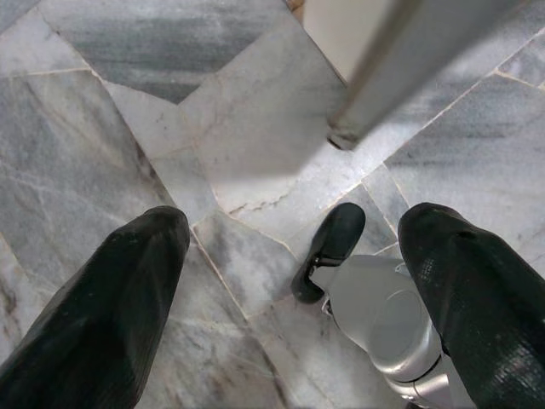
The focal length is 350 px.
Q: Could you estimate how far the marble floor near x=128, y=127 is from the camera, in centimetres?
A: ~64.8 centimetres.
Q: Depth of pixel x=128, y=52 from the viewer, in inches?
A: ~26.1 inches.
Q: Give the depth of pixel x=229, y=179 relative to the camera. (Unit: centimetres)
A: ~65.3 centimetres.
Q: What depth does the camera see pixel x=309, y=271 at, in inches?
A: ~23.8 inches.
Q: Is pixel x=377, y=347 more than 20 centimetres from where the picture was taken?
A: Yes.
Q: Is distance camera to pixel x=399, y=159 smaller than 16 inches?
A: No.
